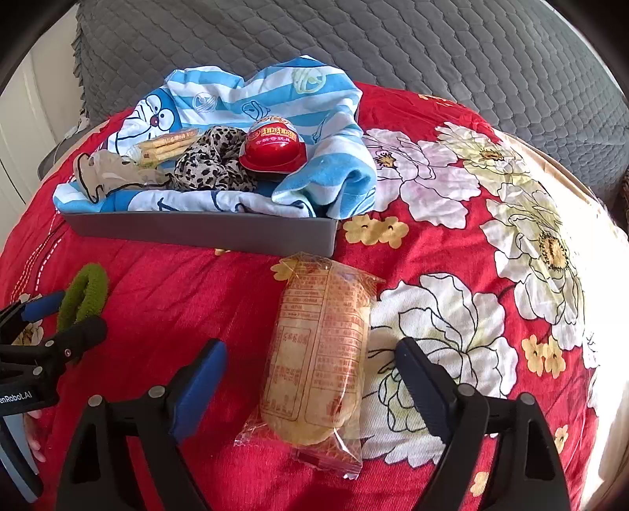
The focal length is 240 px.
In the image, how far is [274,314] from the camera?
0.12 m

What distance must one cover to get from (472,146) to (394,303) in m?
0.24

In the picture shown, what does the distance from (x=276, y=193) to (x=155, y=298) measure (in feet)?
0.34

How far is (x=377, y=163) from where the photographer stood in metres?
0.19

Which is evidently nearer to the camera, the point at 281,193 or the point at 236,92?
the point at 281,193

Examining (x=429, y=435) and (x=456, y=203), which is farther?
(x=456, y=203)

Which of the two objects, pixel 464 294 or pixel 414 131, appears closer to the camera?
pixel 464 294

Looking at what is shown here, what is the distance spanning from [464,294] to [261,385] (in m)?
0.12

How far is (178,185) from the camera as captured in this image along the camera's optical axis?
0.14 metres

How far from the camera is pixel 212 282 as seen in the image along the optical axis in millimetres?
135

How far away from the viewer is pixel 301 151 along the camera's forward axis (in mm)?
162

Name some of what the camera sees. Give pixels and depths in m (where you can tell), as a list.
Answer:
- leopard-print fabric scrunchie [214,158]
- grey quilted cover [394,46]
- shallow grey rectangular tray [204,231]: 0.139 m

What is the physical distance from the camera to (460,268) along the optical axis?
5.02 inches

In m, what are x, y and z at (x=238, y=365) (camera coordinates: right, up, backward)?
(-0.036, -0.045, -0.108)

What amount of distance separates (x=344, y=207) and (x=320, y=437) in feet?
0.32

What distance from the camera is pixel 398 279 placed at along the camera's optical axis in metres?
0.13

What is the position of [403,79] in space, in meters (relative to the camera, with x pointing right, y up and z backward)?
(0.187, 0.399, -0.350)

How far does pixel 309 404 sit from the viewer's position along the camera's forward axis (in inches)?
3.23
